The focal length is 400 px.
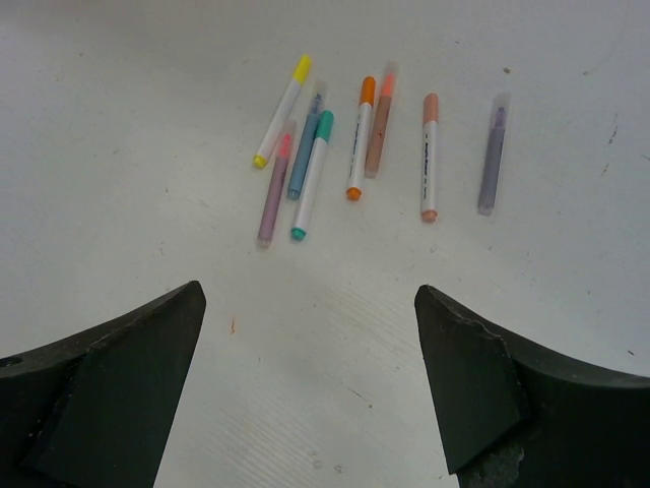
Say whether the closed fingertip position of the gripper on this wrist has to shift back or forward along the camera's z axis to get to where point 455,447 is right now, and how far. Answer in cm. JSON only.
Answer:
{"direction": "back", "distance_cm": 4.2}

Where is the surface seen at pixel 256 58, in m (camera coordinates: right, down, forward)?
(-0.068, -0.189, 0.391)

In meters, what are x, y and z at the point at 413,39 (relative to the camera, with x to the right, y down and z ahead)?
(0.087, -0.208, 0.389)

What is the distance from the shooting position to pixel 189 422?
0.294m

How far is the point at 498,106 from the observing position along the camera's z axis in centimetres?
36.4

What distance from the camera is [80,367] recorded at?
0.251ft

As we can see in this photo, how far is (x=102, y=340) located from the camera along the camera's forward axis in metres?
0.090

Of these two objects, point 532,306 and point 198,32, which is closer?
point 532,306

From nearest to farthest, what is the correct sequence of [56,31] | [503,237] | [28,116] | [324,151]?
1. [503,237]
2. [324,151]
3. [28,116]
4. [56,31]

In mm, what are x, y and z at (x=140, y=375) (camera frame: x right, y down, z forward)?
(-48, 32, 102)

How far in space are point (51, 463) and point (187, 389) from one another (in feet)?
0.809

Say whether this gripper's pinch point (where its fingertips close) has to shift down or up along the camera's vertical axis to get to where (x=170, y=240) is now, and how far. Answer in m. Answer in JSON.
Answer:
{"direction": "up", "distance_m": 0.025}

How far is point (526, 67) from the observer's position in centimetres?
37.5

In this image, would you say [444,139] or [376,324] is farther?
[444,139]

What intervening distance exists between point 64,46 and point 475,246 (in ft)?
1.479

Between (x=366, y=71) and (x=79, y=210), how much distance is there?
0.960 ft

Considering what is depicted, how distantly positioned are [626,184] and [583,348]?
149 mm

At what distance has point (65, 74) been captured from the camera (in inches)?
15.53

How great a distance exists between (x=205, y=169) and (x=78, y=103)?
6.04 inches

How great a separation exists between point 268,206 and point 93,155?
178 mm

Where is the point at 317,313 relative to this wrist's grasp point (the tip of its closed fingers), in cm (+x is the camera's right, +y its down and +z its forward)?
(0.0, 3.4, 16.5)

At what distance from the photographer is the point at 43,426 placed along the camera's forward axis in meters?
0.067

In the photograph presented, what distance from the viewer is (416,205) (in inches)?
13.31

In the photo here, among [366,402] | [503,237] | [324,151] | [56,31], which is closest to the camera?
[366,402]

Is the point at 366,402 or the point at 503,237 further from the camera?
the point at 503,237

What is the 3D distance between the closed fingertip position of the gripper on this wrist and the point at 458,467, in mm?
74

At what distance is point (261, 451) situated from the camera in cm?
28.6
